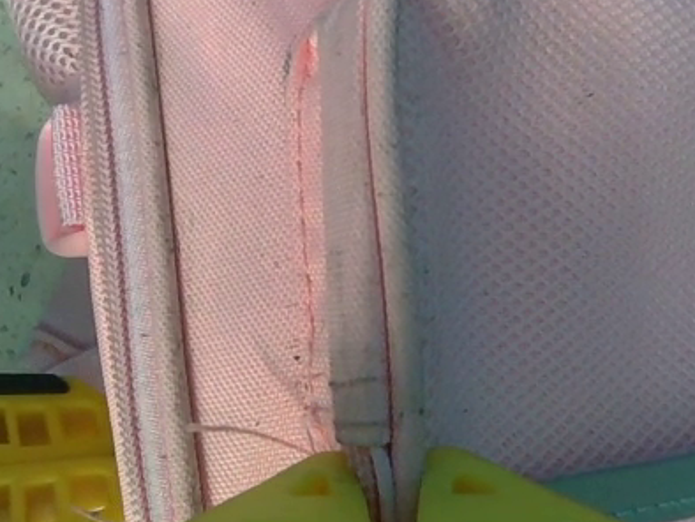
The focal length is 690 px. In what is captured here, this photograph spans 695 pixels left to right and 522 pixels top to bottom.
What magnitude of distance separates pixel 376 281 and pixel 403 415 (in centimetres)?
1.6

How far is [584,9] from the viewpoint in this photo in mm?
94

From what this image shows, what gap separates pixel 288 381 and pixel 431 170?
4.3 centimetres

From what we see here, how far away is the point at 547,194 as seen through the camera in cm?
9.5

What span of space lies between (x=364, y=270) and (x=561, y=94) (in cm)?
3.8

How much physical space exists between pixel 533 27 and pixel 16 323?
0.774ft

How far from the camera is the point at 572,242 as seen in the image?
0.096m

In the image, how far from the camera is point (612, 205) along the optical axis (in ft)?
0.319

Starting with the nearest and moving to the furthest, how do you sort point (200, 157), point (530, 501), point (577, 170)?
point (530, 501), point (577, 170), point (200, 157)

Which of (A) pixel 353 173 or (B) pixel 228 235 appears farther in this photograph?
(B) pixel 228 235

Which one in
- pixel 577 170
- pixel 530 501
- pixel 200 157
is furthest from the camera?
pixel 200 157

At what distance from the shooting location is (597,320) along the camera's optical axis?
0.320ft

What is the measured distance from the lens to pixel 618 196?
0.097m

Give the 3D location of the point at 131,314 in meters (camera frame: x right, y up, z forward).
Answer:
(-0.035, -0.009, 0.114)

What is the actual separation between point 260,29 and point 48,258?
184 millimetres

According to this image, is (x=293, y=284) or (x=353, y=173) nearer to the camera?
(x=353, y=173)

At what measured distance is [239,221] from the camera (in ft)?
0.374

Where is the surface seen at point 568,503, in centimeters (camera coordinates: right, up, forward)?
(2.4, -2.6, 7.4)

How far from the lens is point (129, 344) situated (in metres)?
0.114

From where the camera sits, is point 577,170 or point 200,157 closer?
point 577,170

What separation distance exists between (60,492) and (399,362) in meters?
0.133

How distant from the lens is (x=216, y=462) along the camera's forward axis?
0.114 metres

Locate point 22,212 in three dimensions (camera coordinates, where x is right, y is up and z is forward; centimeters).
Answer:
(-12.3, 1.9, 26.8)
